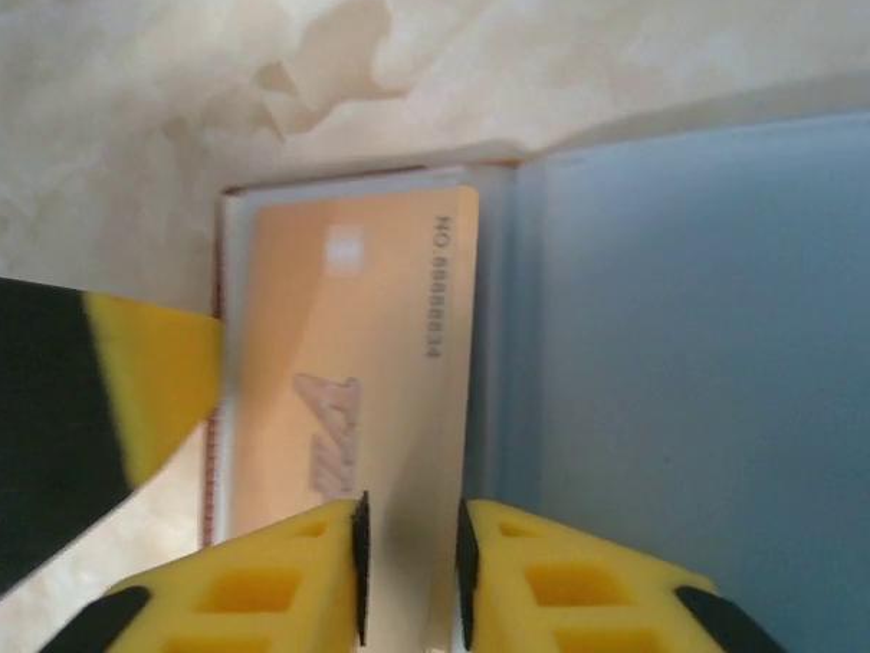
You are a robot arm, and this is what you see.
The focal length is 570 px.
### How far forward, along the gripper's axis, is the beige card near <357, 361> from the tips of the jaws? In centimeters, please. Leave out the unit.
2.9

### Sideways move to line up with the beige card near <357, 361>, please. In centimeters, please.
left by 1.1

